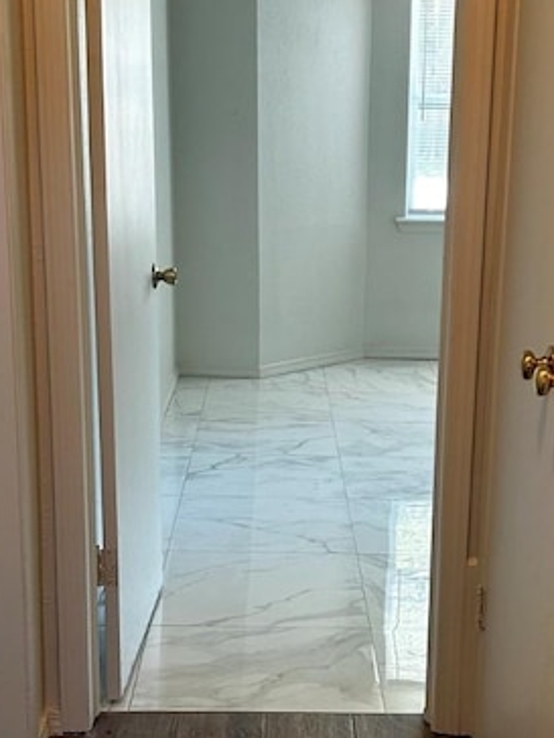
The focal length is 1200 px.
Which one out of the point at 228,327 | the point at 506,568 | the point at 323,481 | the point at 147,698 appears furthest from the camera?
the point at 228,327

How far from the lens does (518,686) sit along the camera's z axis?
6.83 feet

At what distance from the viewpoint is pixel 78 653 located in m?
2.55

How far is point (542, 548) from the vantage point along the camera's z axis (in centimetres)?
191

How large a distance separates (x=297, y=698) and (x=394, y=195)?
14.1 ft

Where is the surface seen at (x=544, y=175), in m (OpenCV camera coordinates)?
(0.44, -0.32, 1.99)

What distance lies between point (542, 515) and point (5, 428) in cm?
103

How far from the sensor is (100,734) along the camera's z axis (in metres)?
2.58

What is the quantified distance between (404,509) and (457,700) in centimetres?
163

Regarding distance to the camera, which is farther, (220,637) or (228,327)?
(228,327)

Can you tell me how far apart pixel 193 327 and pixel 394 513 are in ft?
7.81

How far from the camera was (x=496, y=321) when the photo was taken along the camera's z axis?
7.80ft

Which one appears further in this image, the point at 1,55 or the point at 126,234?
the point at 126,234

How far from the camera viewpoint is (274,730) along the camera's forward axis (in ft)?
8.55

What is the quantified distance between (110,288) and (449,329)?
2.42ft

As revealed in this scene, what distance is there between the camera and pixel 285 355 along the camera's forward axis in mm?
6395

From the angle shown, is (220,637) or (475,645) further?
(220,637)

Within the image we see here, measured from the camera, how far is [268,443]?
503 centimetres

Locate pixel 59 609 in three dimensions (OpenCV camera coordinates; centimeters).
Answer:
(-46, 51, 251)

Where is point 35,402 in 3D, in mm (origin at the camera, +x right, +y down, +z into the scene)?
(-483, 70, 2431)

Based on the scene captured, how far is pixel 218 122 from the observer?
19.7ft

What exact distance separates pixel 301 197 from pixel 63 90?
3978mm

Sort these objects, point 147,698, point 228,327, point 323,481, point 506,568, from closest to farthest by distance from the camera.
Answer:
point 506,568 < point 147,698 < point 323,481 < point 228,327
